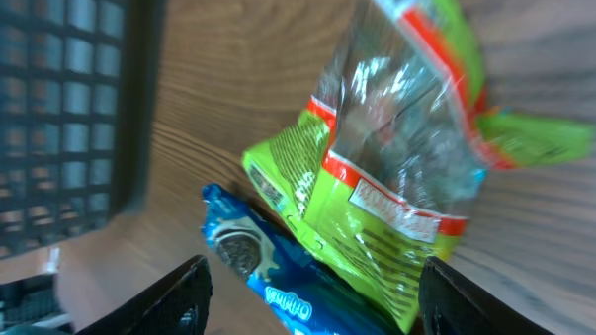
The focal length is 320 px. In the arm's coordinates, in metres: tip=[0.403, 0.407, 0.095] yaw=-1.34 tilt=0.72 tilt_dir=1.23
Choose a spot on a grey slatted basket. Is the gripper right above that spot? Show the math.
Grey slatted basket: at (82, 24)
Where the gripper would land: (402, 222)
Offset right in the image ≈ -0.263 m
Offset up in the image ≈ 0.133 m
Image right, in the arm's axes = (cos(yaw), sin(yaw)) = (cos(-1.34), sin(-1.34)) = (0.229, -0.973)
Image up, in the arm's axes = (-sin(yaw), cos(yaw)) = (0.973, 0.229)
Move = offset right · image right + offset up · image up = -0.263 · (0.229, -0.973) + 0.133 · (0.973, 0.229) = (0.069, 0.286) m
New position = tip + move = (0.403, 0.407) + (0.069, 0.286) = (0.472, 0.693) m
Distance to move = √(0.069² + 0.286²) = 0.294 m
Lined up (within 0.02 m)? 0.294 ≥ 0.02, so no
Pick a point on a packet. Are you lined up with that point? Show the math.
Packet: at (317, 305)
Where the gripper would land: (402, 222)
Offset right in the image ≈ -0.044 m
Offset up in the image ≈ -0.052 m
Image right, in the arm's axes = (cos(yaw), sin(yaw)) = (cos(-1.34), sin(-1.34)) = (0.229, -0.973)
Image up, in the arm's axes = (-sin(yaw), cos(yaw)) = (0.973, 0.229)
Move = offset right · image right + offset up · image up = -0.044 · (0.229, -0.973) + (-0.052) · (0.973, 0.229) = (-0.061, 0.031) m
New position = tip + move = (0.403, 0.407) + (-0.061, 0.031) = (0.342, 0.438) m
Distance to move = √((-0.061)² + 0.031²) = 0.068 m
Lined up (within 0.02 m)? 0.068 ≥ 0.02, so no
